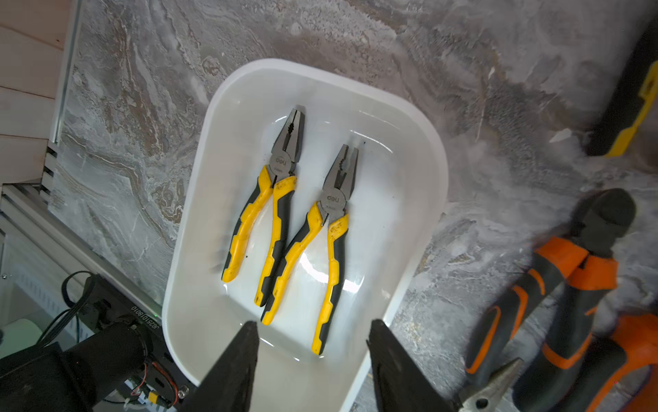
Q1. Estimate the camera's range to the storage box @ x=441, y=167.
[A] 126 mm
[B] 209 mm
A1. A

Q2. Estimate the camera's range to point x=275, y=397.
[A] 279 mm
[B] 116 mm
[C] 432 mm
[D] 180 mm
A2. D

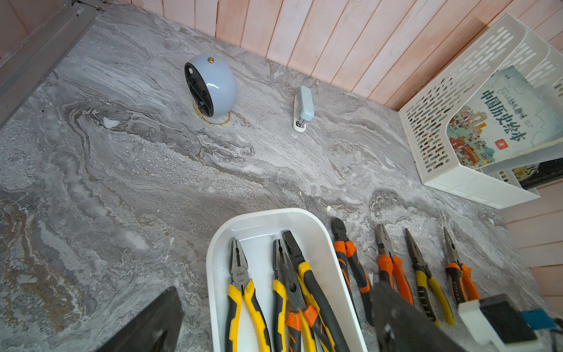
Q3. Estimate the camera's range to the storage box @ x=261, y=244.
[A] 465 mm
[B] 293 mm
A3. B

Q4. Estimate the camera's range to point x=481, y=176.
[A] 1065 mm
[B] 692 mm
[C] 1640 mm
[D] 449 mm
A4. D

